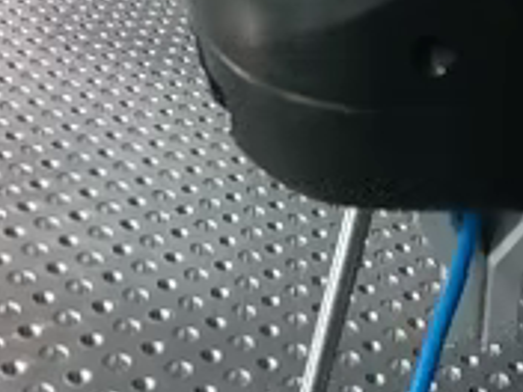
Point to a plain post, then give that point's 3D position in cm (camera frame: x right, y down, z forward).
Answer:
(319, 345), at (1.6, 4.2, 25.3)

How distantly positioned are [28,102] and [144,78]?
7.6 centimetres

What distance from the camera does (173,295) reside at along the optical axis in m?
0.352

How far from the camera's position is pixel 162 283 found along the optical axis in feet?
1.181

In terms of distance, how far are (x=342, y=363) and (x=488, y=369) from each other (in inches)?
2.34

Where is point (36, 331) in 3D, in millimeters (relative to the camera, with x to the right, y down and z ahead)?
(-76, 47, 324)

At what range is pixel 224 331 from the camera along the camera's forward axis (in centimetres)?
33.7

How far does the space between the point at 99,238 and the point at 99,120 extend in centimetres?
11.3

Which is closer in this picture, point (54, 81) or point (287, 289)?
point (287, 289)

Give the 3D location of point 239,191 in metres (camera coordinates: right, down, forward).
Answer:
(-0.010, -0.002, 0.435)

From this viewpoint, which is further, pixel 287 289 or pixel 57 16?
pixel 57 16

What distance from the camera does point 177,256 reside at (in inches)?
14.88

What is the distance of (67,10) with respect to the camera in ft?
1.978

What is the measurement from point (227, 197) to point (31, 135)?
0.095 meters

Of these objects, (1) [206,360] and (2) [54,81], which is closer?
(1) [206,360]

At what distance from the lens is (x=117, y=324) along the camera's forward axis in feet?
1.091

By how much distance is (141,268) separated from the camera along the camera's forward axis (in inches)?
14.46

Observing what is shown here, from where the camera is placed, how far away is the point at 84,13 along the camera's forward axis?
1.985 feet
